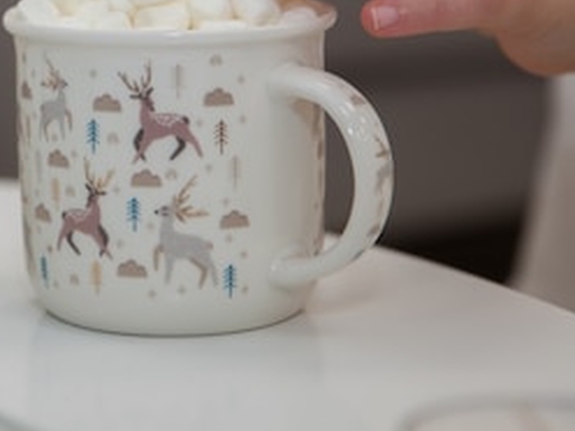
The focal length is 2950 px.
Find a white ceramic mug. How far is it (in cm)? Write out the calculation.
Location: (186, 172)
Opposite edges: (19, 167), (390, 177)
Size in pixels = √((390 - 19)² + (177 - 167)²) = 371 px
Physical size ≈ 10.9 cm
Depth = focal length · physical size / size in pixels = 2950 · 10.9 / 371 = 86.7 cm
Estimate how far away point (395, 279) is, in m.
0.94
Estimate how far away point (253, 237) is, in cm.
86.6
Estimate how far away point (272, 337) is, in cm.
87.5
